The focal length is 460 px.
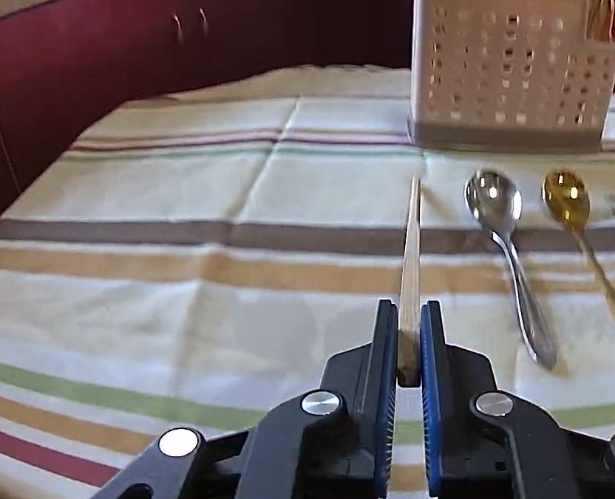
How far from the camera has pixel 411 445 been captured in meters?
0.172

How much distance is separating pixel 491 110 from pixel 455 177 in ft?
0.227

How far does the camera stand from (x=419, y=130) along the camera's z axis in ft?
1.202

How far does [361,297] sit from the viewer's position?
9.59 inches

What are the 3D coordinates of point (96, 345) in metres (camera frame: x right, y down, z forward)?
(-0.119, 0.054, 0.230)

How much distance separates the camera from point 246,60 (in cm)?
92.0

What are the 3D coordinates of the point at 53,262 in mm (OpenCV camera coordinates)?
(-184, 13, 289)

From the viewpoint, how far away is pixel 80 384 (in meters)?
0.210

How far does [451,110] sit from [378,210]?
11.8 centimetres

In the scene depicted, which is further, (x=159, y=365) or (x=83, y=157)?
(x=83, y=157)

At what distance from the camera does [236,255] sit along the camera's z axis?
28.0 cm

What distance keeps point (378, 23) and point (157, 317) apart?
35.49 inches

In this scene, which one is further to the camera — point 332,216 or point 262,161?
point 262,161

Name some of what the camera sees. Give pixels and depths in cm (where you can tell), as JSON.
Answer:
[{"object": "silver spoon", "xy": [503, 244], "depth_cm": 26.1}, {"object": "striped cloth", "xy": [188, 244], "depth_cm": 29.2}, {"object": "gold spoon", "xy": [591, 255], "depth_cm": 24.6}, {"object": "pink perforated utensil caddy", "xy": [514, 74], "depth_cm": 31.4}, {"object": "wooden chopstick", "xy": [412, 252]}, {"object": "red-cabinet counter", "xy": [188, 38], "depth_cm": 79.2}]

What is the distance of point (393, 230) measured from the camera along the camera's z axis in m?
0.285

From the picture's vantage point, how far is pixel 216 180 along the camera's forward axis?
354mm

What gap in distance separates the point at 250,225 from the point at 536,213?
197 mm
